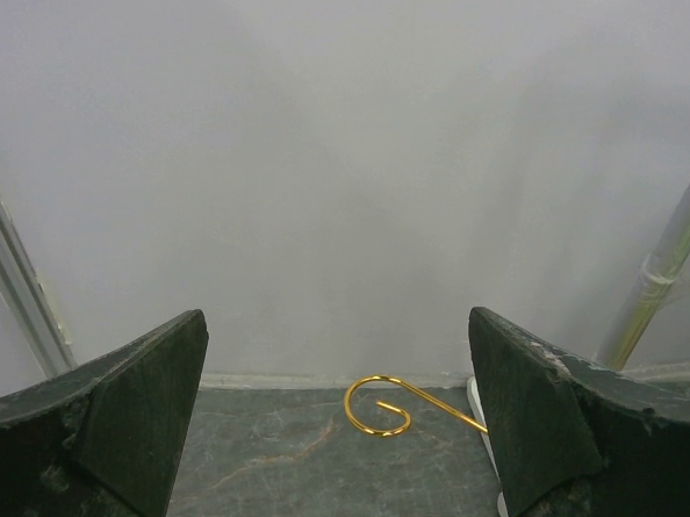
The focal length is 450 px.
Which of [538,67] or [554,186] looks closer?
[538,67]

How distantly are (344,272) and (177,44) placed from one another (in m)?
0.31

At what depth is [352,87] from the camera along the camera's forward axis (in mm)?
456

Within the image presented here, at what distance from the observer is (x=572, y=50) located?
435 mm

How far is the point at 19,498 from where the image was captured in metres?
0.06

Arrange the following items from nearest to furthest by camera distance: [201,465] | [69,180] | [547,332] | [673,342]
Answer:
[69,180] → [201,465] → [547,332] → [673,342]

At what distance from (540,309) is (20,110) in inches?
26.28

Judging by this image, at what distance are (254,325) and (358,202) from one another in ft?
0.79

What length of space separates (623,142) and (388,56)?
0.27m

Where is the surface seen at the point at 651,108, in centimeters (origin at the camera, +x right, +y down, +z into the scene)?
(31.7, -15.5, 46.5)

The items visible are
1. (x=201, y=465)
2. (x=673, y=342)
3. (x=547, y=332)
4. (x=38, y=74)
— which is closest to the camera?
(x=38, y=74)

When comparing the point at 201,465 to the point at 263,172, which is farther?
the point at 201,465

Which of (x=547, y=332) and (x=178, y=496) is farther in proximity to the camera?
(x=547, y=332)

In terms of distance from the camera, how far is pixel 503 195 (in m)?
0.52

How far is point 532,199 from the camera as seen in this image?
521 millimetres

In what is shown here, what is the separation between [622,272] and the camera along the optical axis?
585 millimetres

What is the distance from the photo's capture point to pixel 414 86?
0.45 m

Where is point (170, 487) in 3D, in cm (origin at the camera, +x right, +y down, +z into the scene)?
(-4.6, 6.0, 11.7)

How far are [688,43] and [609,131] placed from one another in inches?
3.86

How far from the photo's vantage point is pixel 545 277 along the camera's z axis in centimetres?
58.4

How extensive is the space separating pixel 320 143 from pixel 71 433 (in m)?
0.44

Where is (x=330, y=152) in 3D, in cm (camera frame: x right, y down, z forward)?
(-1.6, -11.5, 49.3)

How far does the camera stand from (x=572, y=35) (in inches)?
16.85
